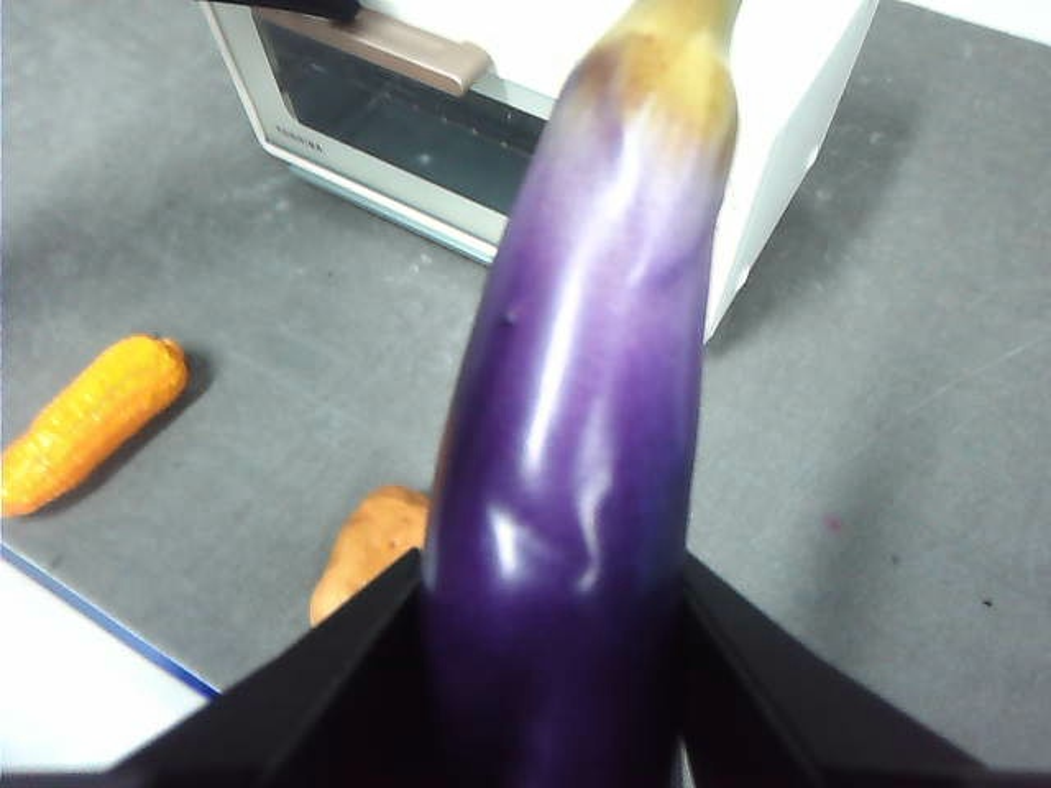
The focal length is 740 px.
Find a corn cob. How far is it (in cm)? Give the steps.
Pixel: (91, 419)
Endpoints: (58, 393), (113, 456)
Apparent size = sqrt((113 - 58)^2 + (456 - 393)^2) = 84 px
Real size ≈ 4.8 cm
Distance = focal length * real size / apparent size = 740 * 4.8 / 84 = 42.3 cm
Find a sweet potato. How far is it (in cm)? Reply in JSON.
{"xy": [370, 550], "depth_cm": 38.2}
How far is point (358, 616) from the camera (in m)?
0.09
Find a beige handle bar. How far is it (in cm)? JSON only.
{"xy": [411, 53], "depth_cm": 36.2}
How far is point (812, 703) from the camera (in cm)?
7.4
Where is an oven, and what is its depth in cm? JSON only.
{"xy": [493, 99], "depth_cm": 39.9}
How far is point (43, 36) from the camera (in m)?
0.66
